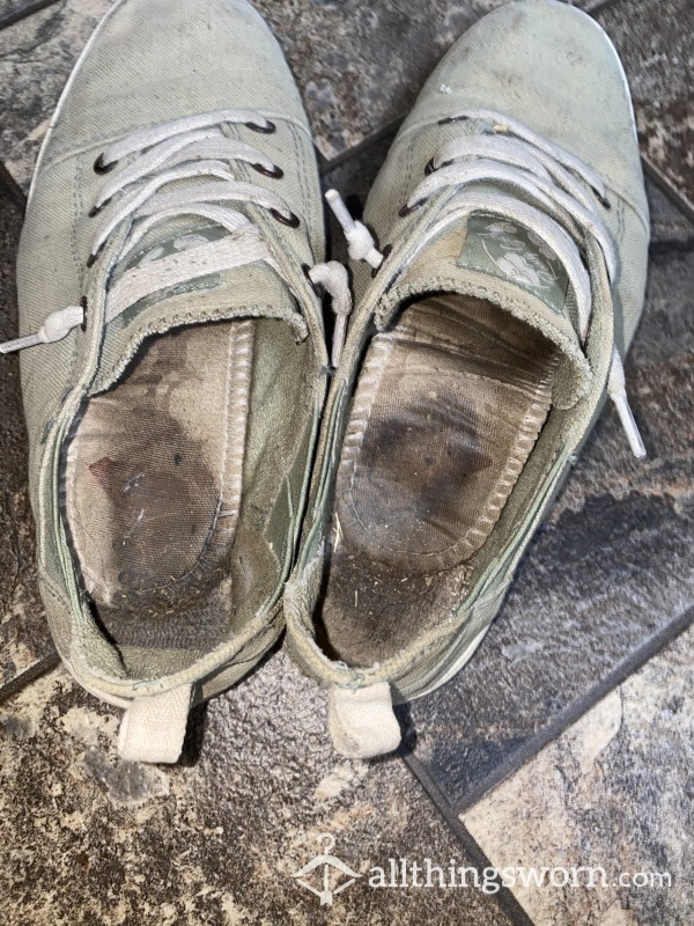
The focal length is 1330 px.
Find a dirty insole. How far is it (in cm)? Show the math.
Pixel: (428, 468)
Edge pixels: (355, 662), (491, 305)
Size in pixels = √((491 − 355)² + (662 − 305)²) = 382 px
Real size ≈ 14.0 cm
Depth = focal length × real size / size in pixels = 1330 × 14.0 / 382 = 48.7 cm
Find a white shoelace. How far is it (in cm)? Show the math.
Pixel: (538, 210)
Edge pixels: (441, 147), (642, 442)
Size in pixels = √((642 − 441)² + (442 − 147)²) = 357 px
Real size ≈ 12.7 cm
Depth = focal length × real size / size in pixels = 1330 × 12.7 / 357 = 47.3 cm
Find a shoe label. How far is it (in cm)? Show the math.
Pixel: (515, 258)
Edge pixels: (467, 227), (566, 292)
Size in pixels = √((566 − 467)² + (292 − 227)²) = 118 px
Real size ≈ 4.0 cm
Depth = focal length × real size / size in pixels = 1330 × 4.0 / 118 = 45.1 cm
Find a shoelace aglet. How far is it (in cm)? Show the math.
Pixel: (624, 405)
Edge pixels: (612, 351), (639, 458)
Size in pixels = √((639 − 612)² + (458 − 351)²) = 110 px
Real size ≈ 3.9 cm
Depth = focal length × real size / size in pixels = 1330 × 3.9 / 110 = 47.2 cm
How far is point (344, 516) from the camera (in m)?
0.478
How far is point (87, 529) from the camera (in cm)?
46.1
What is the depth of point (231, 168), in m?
0.483
